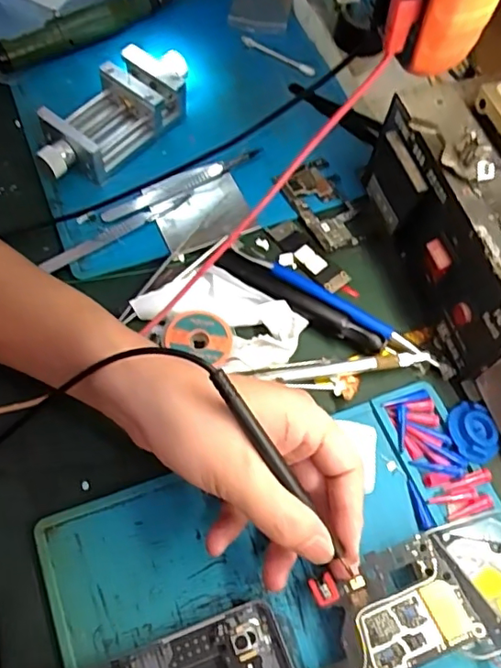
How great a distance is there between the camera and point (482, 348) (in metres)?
0.33

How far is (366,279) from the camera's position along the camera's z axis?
1.292ft

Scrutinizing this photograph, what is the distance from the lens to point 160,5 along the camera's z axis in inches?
19.34

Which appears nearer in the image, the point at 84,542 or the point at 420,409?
the point at 84,542

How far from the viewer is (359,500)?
10.74 inches

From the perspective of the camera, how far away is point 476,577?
0.28 metres

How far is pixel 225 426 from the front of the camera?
25.3 centimetres

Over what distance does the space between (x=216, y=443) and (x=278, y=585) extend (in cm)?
8.1

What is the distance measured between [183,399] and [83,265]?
0.16m

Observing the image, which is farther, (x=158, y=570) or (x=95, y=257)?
(x=95, y=257)

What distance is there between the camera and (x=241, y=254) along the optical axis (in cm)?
38.3

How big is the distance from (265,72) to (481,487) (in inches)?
14.17

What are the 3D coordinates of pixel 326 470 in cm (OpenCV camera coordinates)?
(3.8, 6.9, 27.9)

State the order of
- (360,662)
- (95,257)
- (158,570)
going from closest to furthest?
(360,662)
(158,570)
(95,257)

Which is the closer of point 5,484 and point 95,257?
point 5,484

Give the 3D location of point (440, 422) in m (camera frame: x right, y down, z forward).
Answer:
(0.113, 0.054, 0.336)

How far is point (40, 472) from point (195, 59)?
35.4cm

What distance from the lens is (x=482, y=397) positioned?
34.3 centimetres

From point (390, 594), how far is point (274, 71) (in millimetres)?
404

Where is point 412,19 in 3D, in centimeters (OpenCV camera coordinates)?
(7.1, -13.9, 25.8)

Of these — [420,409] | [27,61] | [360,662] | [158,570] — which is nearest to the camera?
[360,662]

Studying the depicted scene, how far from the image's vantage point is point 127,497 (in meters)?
0.30

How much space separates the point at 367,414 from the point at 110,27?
0.39 metres
